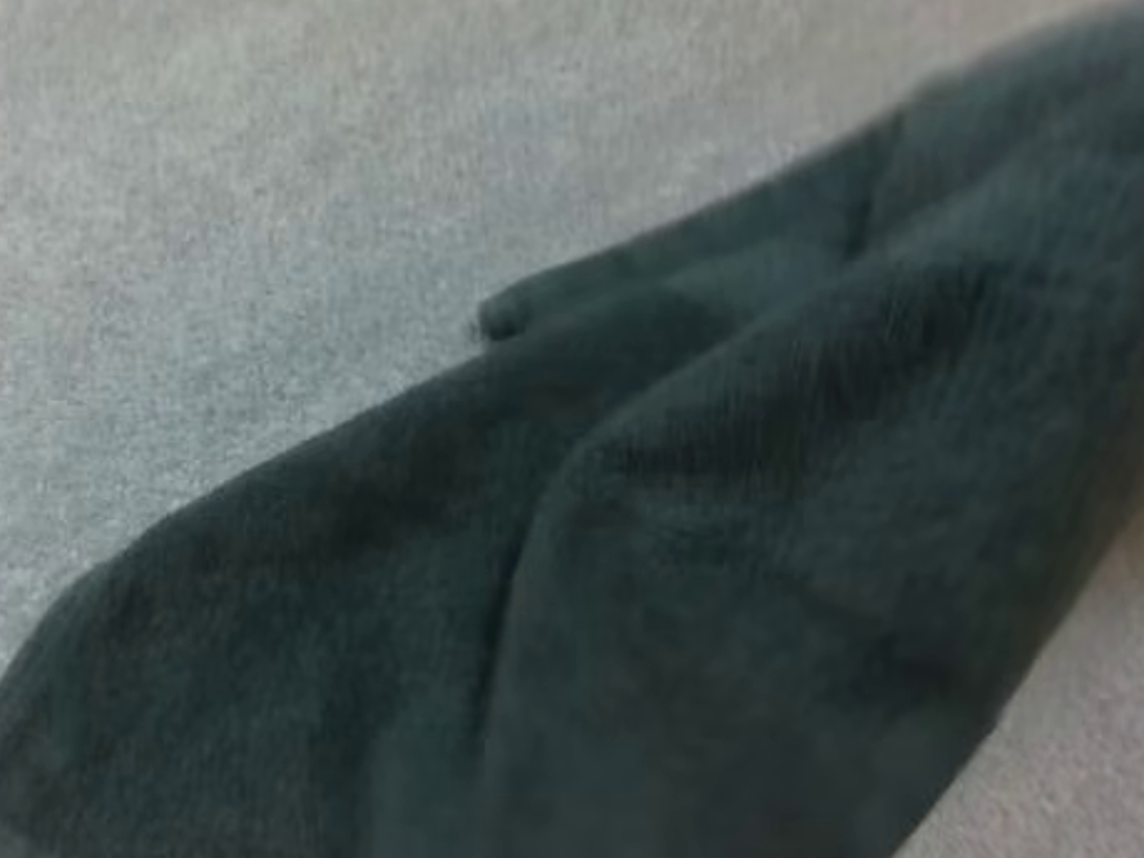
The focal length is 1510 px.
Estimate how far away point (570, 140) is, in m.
0.457
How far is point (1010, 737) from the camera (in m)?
0.397
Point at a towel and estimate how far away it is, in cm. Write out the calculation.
Pixel: (548, 682)
Edge pixels: (488, 301), (956, 769)
Span in the image = √((956 − 488)² + (769 − 301)²) = 662 px
Real span ≈ 17.7 cm
Depth = focal length × real span / span in the image = 1510 × 17.7 / 662 = 40.4 cm
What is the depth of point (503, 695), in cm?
36.8
